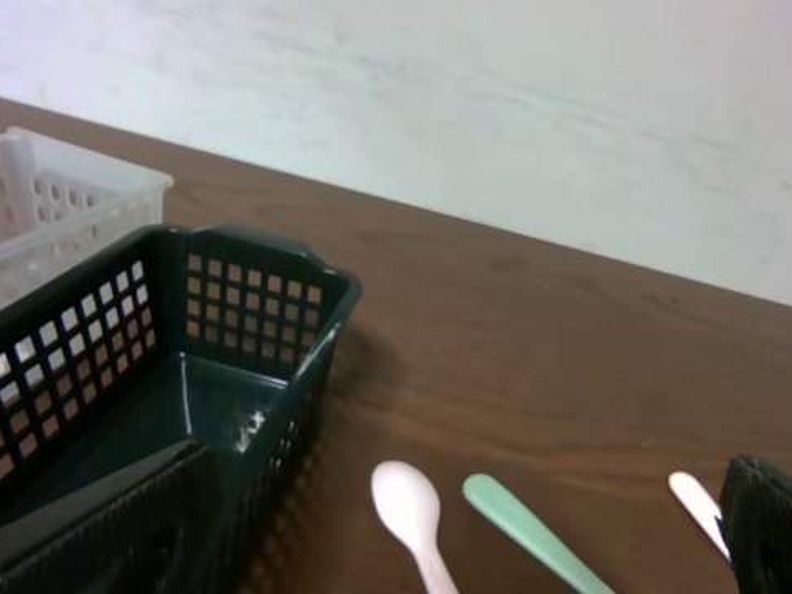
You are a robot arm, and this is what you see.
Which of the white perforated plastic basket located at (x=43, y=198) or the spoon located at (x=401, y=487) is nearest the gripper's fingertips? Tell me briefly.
It would be the spoon.

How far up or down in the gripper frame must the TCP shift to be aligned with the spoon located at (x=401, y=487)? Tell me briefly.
It's 145 mm down.

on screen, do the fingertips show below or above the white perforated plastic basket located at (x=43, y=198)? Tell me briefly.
The fingertips appear below the white perforated plastic basket located at (x=43, y=198) in the picture.

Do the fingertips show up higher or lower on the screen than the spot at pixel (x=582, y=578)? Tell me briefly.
In the picture, the fingertips appear higher than the spot at pixel (x=582, y=578).

